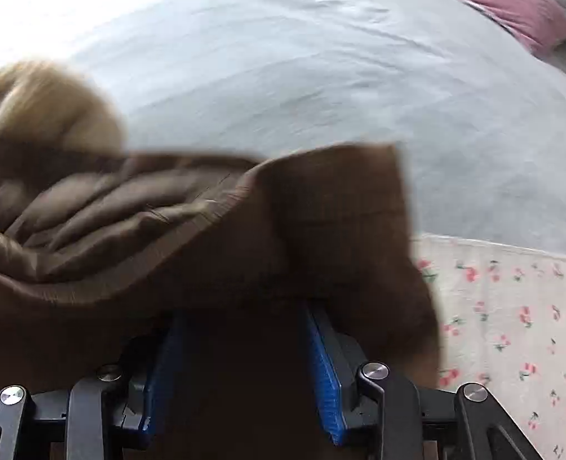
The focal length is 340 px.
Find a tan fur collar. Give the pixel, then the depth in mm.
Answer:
(44, 106), 112 mm

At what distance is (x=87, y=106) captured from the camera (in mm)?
126

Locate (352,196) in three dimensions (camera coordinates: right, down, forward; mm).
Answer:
(20, -9, 98)

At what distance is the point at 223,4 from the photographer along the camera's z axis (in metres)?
0.31

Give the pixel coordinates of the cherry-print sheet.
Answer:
(532,329)

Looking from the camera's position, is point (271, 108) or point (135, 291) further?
point (271, 108)

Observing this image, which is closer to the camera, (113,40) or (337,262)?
(337,262)

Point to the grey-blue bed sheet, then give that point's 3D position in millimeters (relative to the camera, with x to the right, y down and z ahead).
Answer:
[300,51], at (18, -156, 273)

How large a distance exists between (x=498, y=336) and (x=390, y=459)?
0.15 m

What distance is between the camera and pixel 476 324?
165mm

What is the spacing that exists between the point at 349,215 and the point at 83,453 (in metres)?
0.09

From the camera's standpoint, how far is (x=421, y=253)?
7.22 inches

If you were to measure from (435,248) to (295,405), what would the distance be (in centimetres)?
12.2

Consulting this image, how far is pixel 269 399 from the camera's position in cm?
11.6

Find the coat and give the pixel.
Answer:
(133, 263)

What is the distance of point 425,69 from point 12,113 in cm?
34.8

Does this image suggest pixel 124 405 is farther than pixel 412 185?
No

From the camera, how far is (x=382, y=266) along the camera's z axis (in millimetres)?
107

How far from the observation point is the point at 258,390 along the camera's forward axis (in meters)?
0.12

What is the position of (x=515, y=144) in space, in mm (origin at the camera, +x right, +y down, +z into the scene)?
(226, -78, 268)

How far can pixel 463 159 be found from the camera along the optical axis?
23.6 cm
